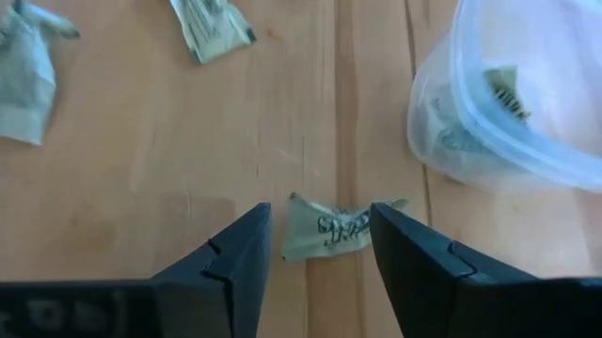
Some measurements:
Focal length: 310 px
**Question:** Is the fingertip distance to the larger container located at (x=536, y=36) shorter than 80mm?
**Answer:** no

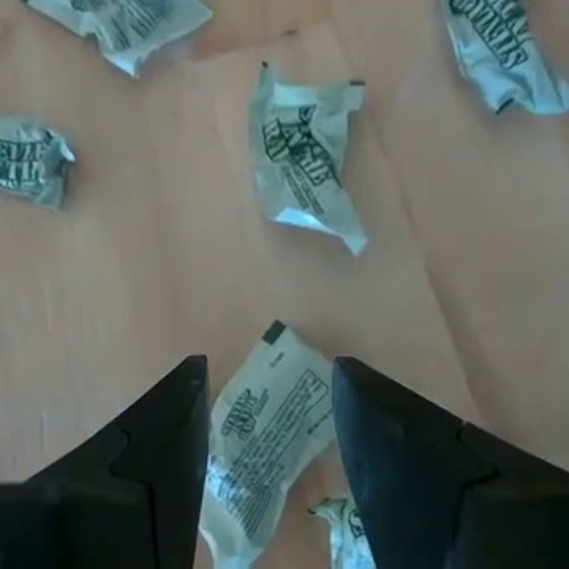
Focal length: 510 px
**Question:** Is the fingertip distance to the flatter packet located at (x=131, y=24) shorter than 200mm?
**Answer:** yes

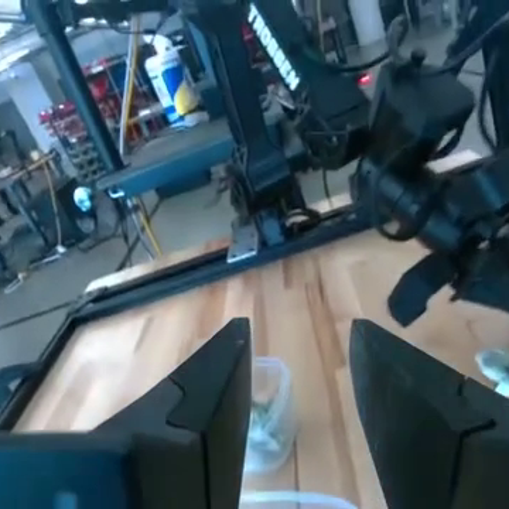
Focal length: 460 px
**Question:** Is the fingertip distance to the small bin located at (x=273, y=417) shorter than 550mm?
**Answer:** yes

